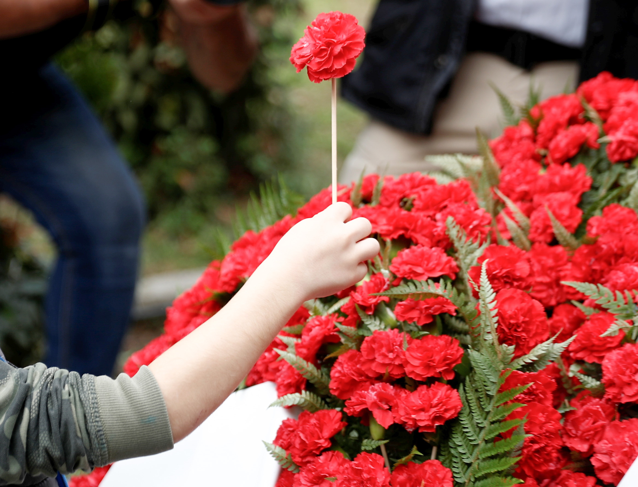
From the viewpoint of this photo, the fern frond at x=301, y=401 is 73.5 cm away.
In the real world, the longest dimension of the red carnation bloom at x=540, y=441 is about 6.0 cm.
